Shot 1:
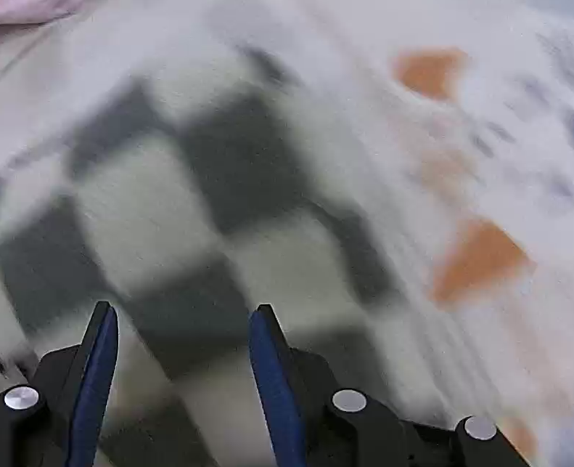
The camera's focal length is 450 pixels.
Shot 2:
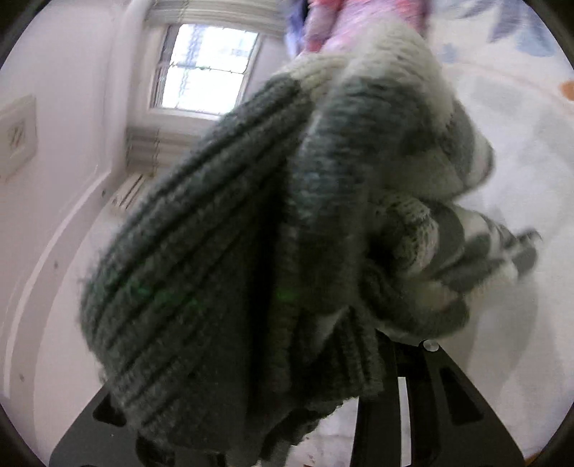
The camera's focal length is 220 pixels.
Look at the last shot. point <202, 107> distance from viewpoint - 279 cm
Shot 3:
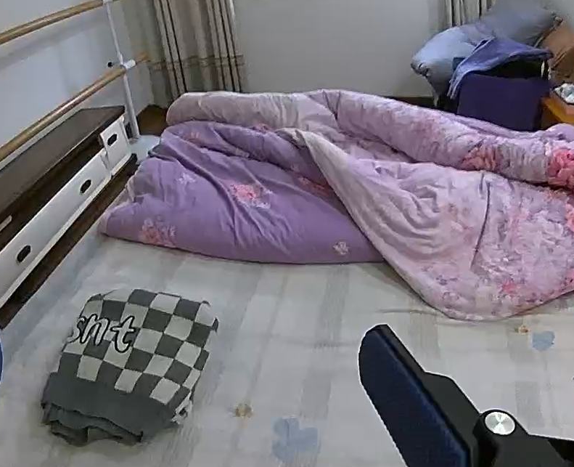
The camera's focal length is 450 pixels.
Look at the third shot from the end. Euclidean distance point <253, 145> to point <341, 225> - 9 cm
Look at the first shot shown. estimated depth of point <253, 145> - 31 cm
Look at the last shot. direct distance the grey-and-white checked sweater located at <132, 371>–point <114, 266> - 44 cm
